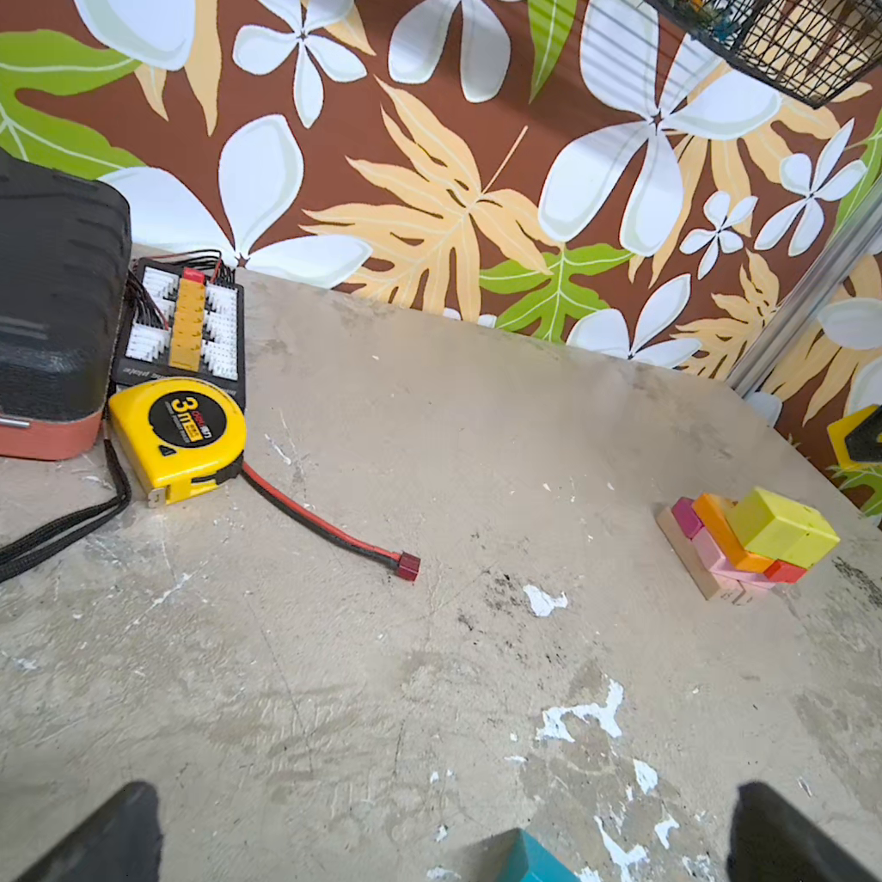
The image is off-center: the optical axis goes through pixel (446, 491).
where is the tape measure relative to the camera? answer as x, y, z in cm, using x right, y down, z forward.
(-13.0, -3.1, 27.9)
